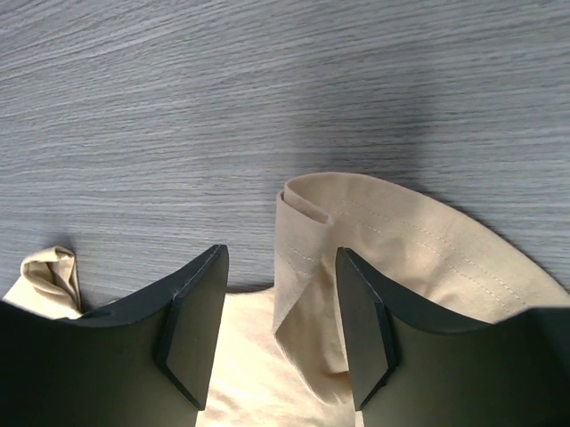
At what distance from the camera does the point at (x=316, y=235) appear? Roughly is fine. 15 cm
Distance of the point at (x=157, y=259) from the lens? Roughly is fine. 23 cm
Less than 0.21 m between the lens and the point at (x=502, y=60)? yes
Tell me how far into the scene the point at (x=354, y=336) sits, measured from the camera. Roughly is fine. 11 cm
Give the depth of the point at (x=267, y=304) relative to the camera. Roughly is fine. 21 cm
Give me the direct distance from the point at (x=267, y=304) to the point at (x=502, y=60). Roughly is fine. 16 cm
